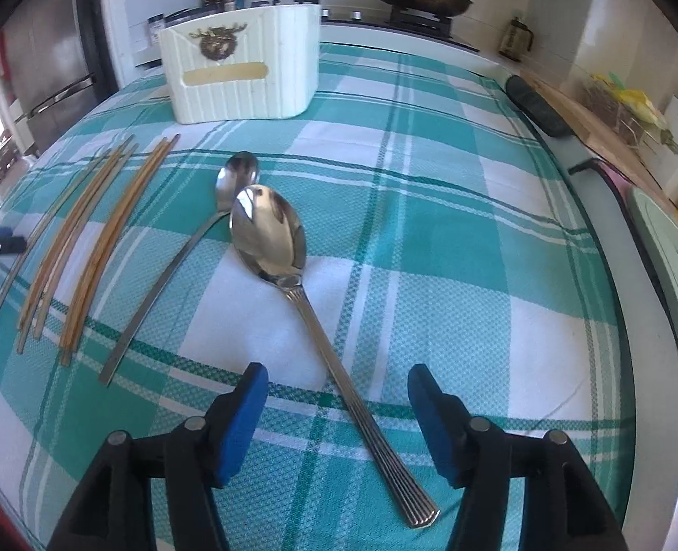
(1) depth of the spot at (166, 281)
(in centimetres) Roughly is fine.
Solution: 15 centimetres
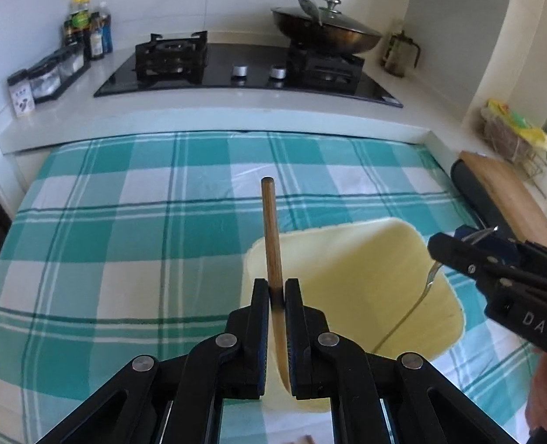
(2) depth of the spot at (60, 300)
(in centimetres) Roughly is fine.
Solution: 24 centimetres
